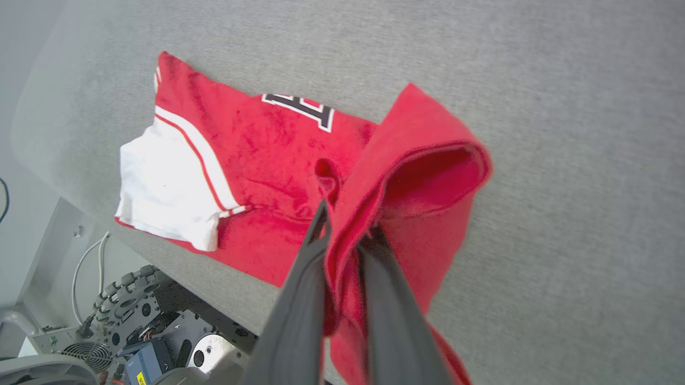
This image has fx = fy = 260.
Prompt: How much greater is the camera distance to the spot at (x=194, y=196) than to the spot at (x=470, y=85)?
A) 7 cm B) 4 cm
Response: B

Prompt: How far is the spot at (x=177, y=197) away from the spot at (x=332, y=54)?
A) 6 cm B) 4 cm C) 11 cm D) 18 cm
Response: D

Prompt: What is the distance between the spot at (x=194, y=196) and the spot at (x=192, y=130), measured point to point?
A) 3 cm B) 6 cm
Response: B

